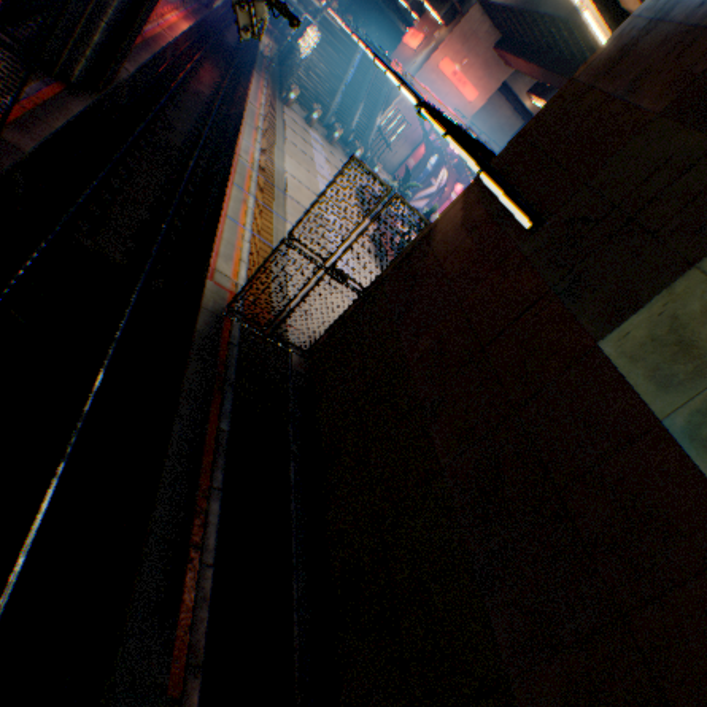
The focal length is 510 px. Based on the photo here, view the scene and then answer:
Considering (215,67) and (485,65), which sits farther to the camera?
(485,65)

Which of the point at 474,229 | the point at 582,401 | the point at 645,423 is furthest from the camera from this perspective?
the point at 474,229

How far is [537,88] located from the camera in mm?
44703

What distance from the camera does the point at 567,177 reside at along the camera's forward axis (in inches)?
351

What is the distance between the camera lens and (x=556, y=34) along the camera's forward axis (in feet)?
104

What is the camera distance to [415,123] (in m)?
46.3

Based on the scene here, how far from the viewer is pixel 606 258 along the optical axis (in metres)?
7.32

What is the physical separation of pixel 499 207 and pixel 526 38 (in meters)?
36.4

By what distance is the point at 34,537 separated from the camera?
7.35 m

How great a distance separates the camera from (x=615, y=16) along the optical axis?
16.1 metres

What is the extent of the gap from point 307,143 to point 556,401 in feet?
98.2

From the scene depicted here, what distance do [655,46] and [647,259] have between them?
16.0ft

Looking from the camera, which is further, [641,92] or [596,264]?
[641,92]

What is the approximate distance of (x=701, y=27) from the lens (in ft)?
26.3

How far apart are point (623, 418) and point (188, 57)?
3461 cm

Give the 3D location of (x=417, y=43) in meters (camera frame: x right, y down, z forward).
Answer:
(6.26, -29.63, 47.82)

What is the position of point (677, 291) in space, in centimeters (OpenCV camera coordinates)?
(414, -79, 614)

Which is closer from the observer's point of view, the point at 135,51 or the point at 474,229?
the point at 474,229

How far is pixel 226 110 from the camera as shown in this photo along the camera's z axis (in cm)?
2981

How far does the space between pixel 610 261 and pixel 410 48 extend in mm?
50267

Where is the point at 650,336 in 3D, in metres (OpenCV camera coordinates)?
(3.78, -0.23, 6.15)

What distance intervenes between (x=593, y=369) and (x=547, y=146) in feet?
18.0

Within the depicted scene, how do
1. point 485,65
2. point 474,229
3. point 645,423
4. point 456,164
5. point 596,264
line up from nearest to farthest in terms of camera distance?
point 645,423
point 596,264
point 474,229
point 456,164
point 485,65
